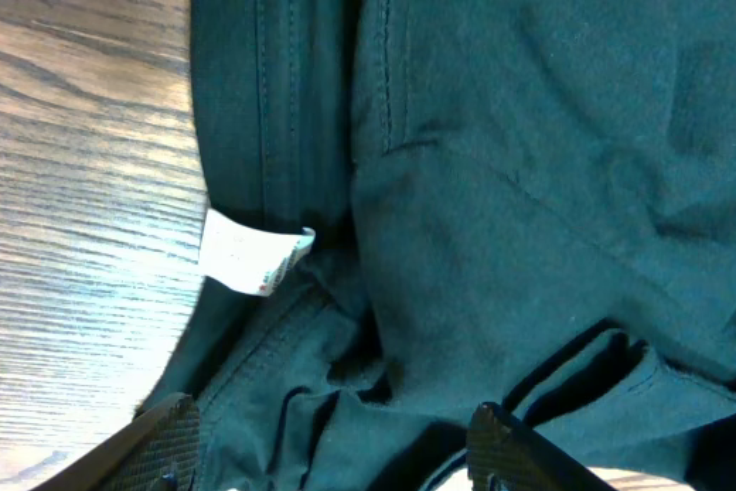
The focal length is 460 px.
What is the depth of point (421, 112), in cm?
13.2
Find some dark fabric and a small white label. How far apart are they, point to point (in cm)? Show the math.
Dark fabric: at (522, 150), depth ≈ 14.0 cm
Small white label: at (248, 256), depth ≈ 14.8 cm
Offset in the image plane ≈ 9.1 cm
Depth offset = 14.8 - 14.0 = 0.8 cm
Total distance = sqrt(offset in the image plane^2 + depth offset^2) = sqrt(9.1^2 + 0.8^2) = 9.1 cm
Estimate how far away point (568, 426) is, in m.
0.181
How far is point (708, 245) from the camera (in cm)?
16.7
